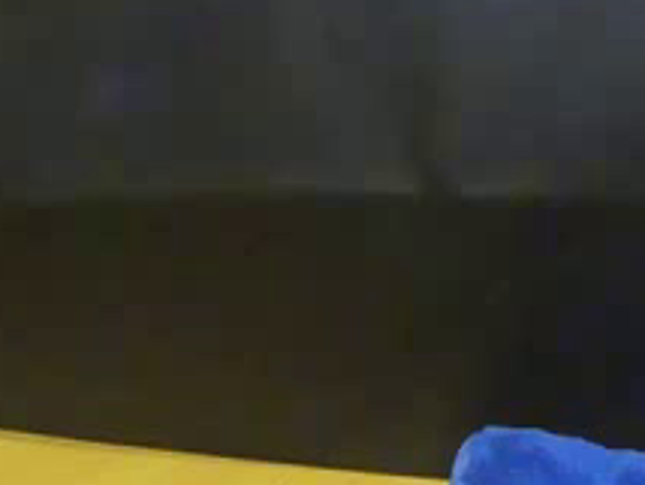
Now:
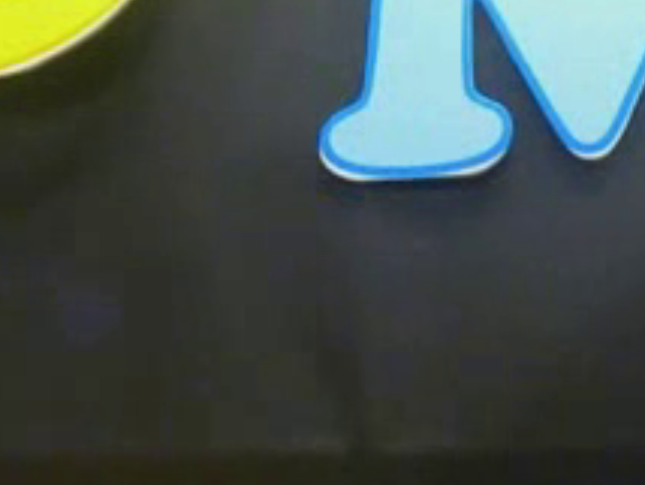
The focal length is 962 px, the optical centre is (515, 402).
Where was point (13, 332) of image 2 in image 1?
[49, 78]
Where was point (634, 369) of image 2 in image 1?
out of view
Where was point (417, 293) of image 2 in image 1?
[504, 37]
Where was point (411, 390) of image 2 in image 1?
[491, 140]
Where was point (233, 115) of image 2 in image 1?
out of view
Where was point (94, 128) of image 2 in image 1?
out of view
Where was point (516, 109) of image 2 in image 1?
out of view
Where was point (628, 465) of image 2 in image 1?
out of view
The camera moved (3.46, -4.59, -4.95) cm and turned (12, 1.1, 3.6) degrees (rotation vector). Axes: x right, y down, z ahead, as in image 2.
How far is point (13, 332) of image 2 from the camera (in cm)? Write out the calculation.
Match in image 1: (49, 78)
Lens distortion: too large to triangulate
Depth by eye ≈ 62.6 cm
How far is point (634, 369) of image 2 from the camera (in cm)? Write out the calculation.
Match in image 1: out of view, so can't triangulate
Depth by eye ≈ 59.7 cm
